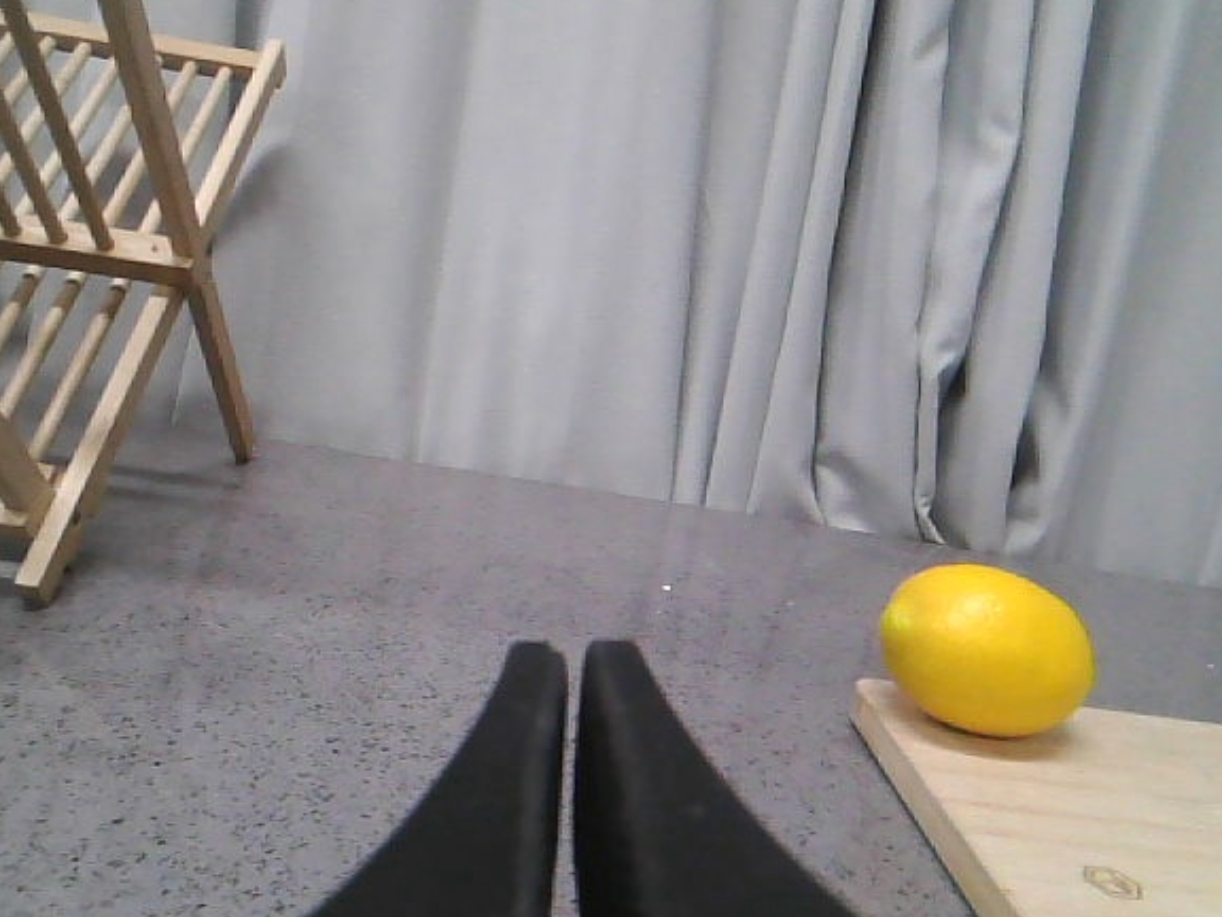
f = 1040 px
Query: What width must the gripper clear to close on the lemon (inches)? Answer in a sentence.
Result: The true width of the lemon is 3.0 inches.
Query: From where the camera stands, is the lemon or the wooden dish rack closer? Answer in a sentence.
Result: From the camera's viewpoint, the closer of the lemon and the wooden dish rack is the lemon.
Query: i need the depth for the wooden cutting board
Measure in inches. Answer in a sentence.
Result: The wooden cutting board sits 13.8 inches from the camera.
